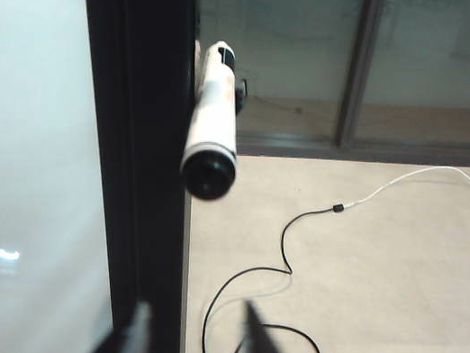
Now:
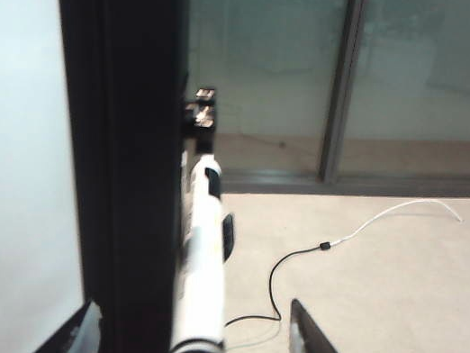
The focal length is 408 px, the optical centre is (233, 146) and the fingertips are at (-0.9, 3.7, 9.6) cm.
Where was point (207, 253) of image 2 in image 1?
[220, 96]
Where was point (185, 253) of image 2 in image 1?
[198, 99]
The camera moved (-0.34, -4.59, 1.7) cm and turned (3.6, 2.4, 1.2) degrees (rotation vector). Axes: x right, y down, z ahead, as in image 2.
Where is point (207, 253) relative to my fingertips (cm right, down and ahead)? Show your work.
Same point in image 1: (220, 96)
Lens distortion: small
Without the rotation = (220, 96) rotated by (-3.6, -2.4, -1.2) degrees = (202, 122)
Parallax in y = 122 - 253 = -131 px
Pixels from centre = 122 - 146 = -24 px
Depth = (focal length * move down - pixels from centre * move ahead) / parallax = (408 * (-4.59) - (-24) * 1.7) / (-131) = (-1872.72 - (-40.8)) / (-131) = -1831.92 / (-131) = 14.0 cm
Right of the camera = (x - centre x) * depth / focal length = (207 - 233) * 14.0 / 408 = -0.9 cm
Down from the camera = (y - centre y) * depth / focal length = (253 - 146) * 14.0 / 408 = 3.7 cm
From the fingertips = (right, down, depth) - fingertips = (-0.9, 3.7, 14.0) - (-0.9, 3.7, 9.6) = (0.0, 0.0, 4.4) cm
Between the fingers? no
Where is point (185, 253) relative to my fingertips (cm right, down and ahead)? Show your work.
Same point in image 1: (198, 99)
Lens distortion: small
Without the rotation = (198, 99) rotated by (-3.6, -2.4, -1.2) degrees = (180, 126)
Parallax in y = 126 - 253 = -127 px
Pixels from centre = 126 - 146 = -20 px
Depth = (focal length * move down - pixels from centre * move ahead) / parallax = (408 * (-4.59) - (-20) * 1.7) / (-127) = (-1872.72 - (-34)) / (-127) = -1838.72 / (-127) = 14.5 cm
Right of the camera = (x - centre x) * depth / focal length = (185 - 233) * 14.5 / 408 = -1.7 cm
Down from the camera = (y - centre y) * depth / focal length = (253 - 146) * 14.5 / 408 = 3.8 cm
From the fingertips = (right, down, depth) - fingertips = (-1.7, 3.8, 14.5) - (-0.9, 3.7, 9.6) = (-0.8, 0.1, 4.9) cm
Between the fingers? no
